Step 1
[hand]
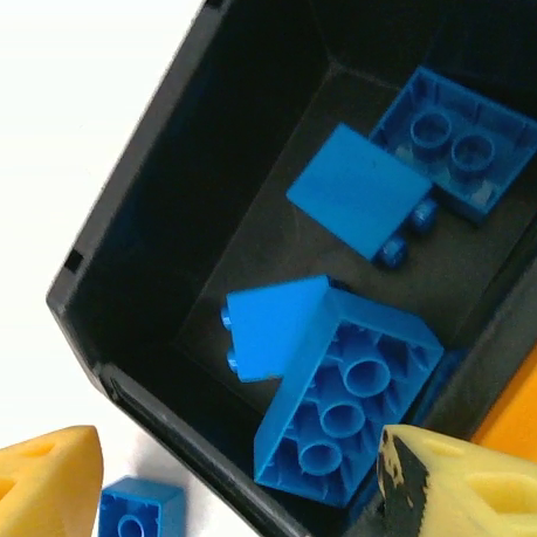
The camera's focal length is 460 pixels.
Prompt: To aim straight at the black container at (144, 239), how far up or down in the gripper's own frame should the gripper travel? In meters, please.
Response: Up 0.014 metres.

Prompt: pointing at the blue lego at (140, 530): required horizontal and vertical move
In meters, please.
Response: Left 0.041 metres / down 0.112 metres.

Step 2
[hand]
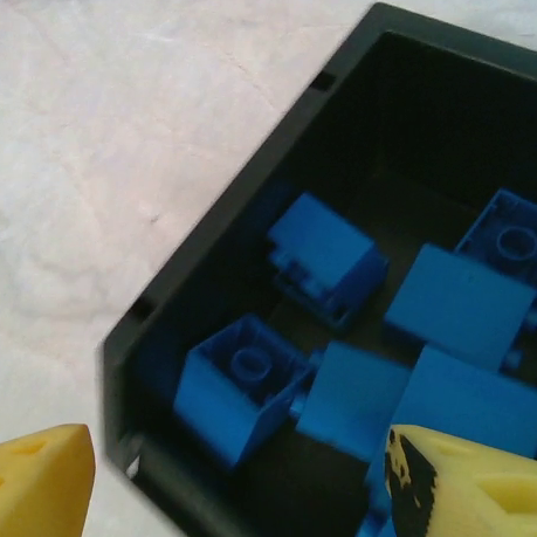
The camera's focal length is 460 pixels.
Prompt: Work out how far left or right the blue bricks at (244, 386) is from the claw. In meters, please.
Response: Right 0.002 metres.

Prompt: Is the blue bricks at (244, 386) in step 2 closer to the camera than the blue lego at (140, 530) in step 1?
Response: Yes.

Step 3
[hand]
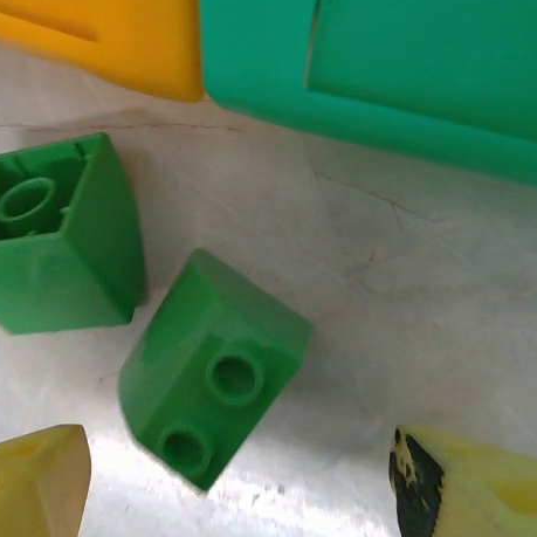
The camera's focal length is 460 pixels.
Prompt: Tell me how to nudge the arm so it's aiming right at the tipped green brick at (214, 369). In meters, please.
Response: Left 0.004 metres / up 0.026 metres.

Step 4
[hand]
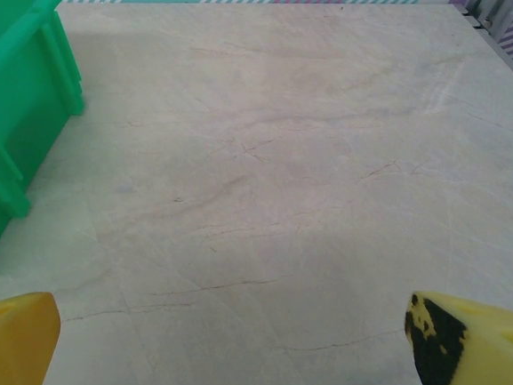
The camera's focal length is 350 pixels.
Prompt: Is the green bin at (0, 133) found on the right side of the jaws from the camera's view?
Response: No.

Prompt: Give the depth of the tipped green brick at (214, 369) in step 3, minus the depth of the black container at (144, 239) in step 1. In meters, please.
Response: -0.083 metres.

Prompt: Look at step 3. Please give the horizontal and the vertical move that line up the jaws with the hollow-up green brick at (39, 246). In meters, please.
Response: Left 0.037 metres / up 0.040 metres.

